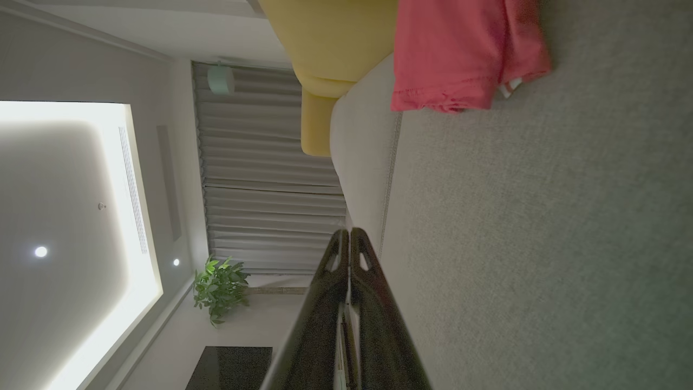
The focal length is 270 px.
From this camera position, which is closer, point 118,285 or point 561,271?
point 561,271

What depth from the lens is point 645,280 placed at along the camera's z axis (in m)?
0.093

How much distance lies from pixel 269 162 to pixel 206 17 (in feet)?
7.174

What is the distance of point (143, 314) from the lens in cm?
289.3

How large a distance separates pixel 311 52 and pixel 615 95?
93.7 centimetres

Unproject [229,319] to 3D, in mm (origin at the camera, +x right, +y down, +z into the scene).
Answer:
(-1469, 1279, 3314)

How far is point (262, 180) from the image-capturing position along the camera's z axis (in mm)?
3733

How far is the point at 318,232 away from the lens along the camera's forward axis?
409.6 centimetres

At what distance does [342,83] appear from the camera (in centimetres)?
153.4

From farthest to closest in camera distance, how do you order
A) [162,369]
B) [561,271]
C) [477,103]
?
[162,369] → [477,103] → [561,271]

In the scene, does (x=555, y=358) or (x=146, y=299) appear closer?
(x=555, y=358)

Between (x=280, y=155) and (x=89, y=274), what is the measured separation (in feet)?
7.749

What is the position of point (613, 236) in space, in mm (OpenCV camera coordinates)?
(108, 8, 104)

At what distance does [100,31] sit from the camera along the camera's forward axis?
6.305 ft

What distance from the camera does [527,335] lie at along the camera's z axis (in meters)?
0.141

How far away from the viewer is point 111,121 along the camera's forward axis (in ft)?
7.929

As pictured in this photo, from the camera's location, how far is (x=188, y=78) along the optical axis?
10.388 feet

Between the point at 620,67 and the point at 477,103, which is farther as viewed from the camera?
the point at 477,103

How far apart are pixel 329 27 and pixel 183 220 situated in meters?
3.931

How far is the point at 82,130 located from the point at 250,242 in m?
2.328

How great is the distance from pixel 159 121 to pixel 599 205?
388.6cm

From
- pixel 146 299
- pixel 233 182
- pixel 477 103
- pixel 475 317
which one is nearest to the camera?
pixel 477 103

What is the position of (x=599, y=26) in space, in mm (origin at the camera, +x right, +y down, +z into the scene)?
(109, -82, 108)
